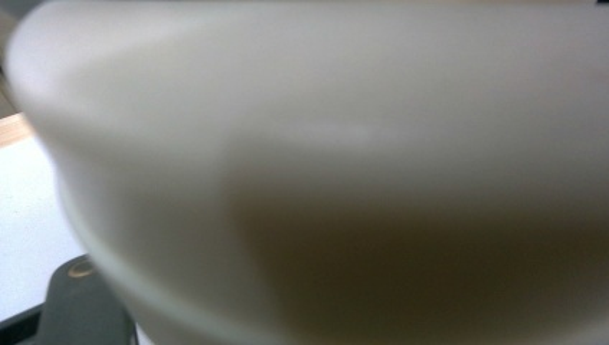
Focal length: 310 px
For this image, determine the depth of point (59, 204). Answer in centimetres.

16.9 centimetres

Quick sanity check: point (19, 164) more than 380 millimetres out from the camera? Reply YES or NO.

NO

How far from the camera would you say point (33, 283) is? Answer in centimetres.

13.3 centimetres

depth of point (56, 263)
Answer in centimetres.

14.0 centimetres

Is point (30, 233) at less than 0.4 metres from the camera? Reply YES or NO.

YES

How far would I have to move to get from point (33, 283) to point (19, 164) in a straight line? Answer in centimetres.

10.2 centimetres

